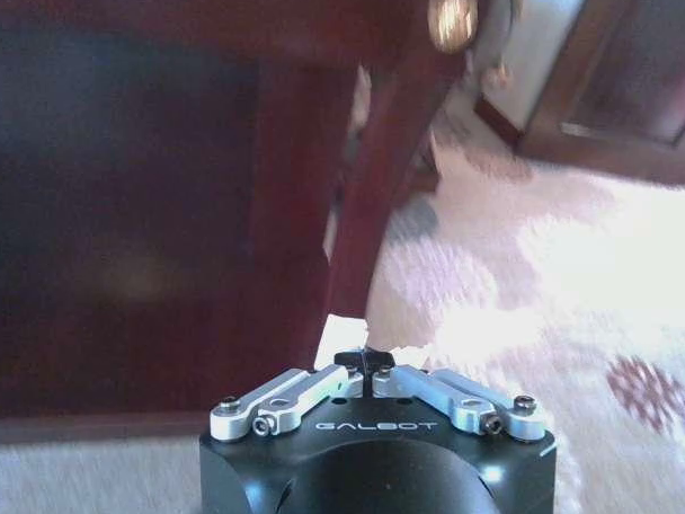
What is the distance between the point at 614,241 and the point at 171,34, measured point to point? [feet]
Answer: roughly 5 ft
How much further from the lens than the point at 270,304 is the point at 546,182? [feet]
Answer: roughly 3 ft
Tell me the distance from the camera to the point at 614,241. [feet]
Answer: roughly 5 ft
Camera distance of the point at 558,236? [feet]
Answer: roughly 5 ft
